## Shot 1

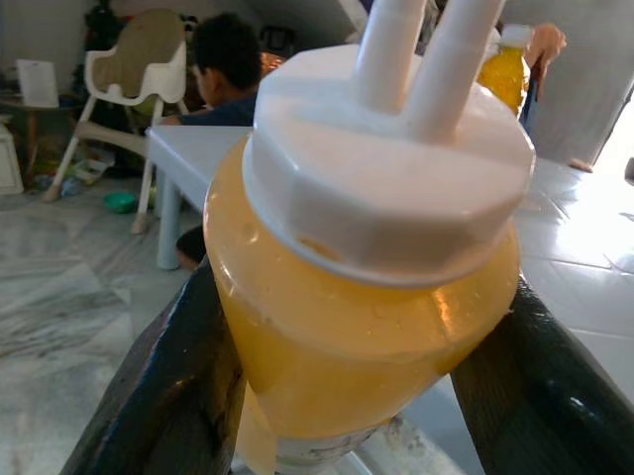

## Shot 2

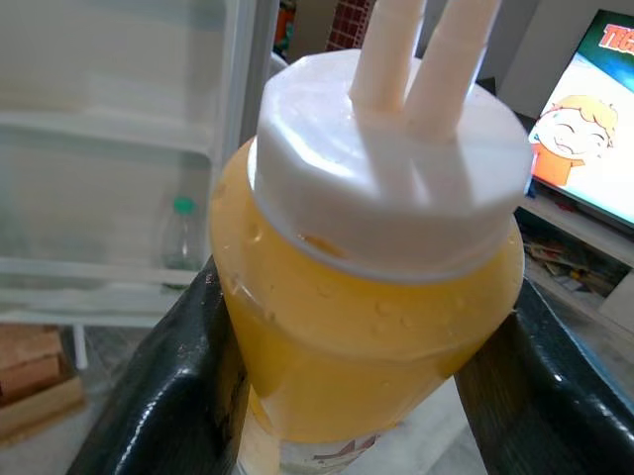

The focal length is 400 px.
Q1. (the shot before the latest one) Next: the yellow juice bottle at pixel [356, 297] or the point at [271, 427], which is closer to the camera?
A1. The yellow juice bottle at pixel [356, 297] is in front.

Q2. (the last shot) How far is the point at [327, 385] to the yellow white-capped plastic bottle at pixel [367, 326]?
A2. 14 mm

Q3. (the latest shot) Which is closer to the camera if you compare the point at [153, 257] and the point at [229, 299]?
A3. It's the point at [229, 299].

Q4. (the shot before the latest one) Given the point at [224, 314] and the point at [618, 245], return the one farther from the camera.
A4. The point at [618, 245] is further away.

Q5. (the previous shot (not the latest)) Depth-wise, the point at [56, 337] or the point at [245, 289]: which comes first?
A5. The point at [245, 289] is nearer.

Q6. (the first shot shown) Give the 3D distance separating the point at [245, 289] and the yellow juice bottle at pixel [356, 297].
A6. Looks like 16 mm.

